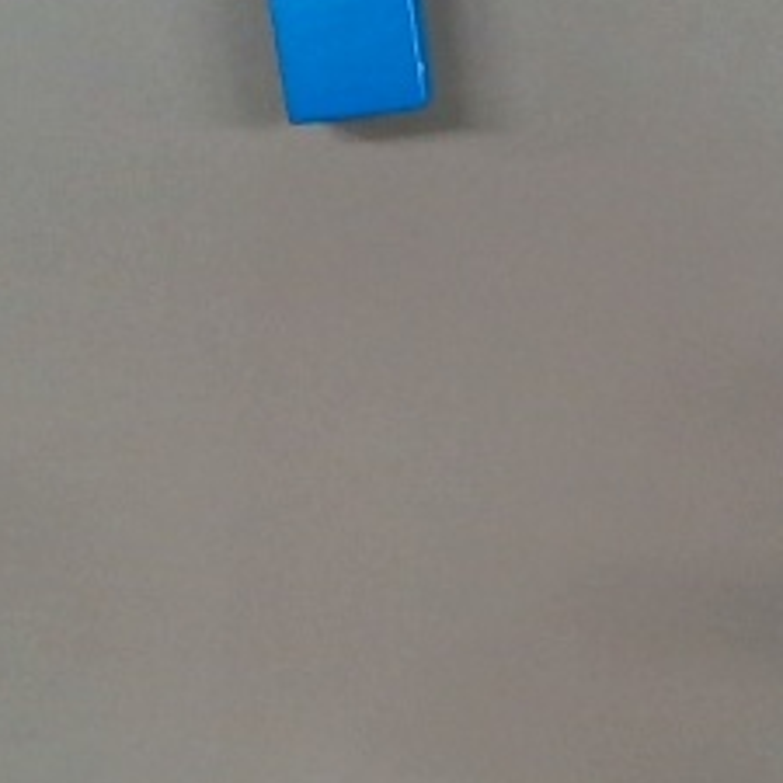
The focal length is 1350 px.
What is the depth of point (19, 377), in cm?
54.9
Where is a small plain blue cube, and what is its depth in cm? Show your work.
Pixel: (342, 22)
Endpoints: (279, 52), (427, 30)
Size in the image = √((427 − 279)² + (52 − 30)²) = 150 px
Actual size ≈ 5.2 cm
Depth = focal length × actual size / size in the image = 1350 × 5.2 / 150 = 46.8 cm
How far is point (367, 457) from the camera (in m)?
0.558
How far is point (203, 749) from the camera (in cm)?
60.4
